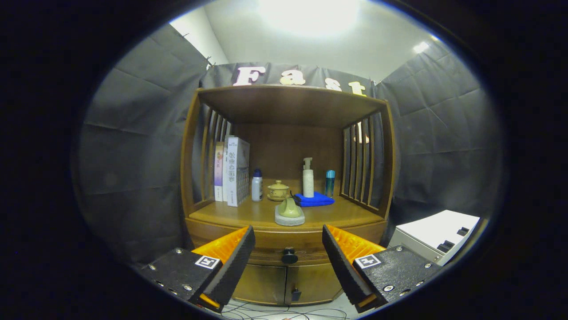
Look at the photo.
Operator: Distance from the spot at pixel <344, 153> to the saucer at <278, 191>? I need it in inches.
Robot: roughly 14.4 inches
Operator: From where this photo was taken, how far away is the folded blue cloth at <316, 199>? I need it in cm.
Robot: 50.8 centimeters from the camera.
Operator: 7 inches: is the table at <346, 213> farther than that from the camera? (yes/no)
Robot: Yes
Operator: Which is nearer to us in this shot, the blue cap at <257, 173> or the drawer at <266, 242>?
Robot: The drawer is closest.
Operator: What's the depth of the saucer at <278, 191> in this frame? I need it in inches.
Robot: Around 21.0 inches.
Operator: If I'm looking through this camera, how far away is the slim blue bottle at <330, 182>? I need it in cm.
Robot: The camera is 57.7 centimeters from the slim blue bottle at <330, 182>.
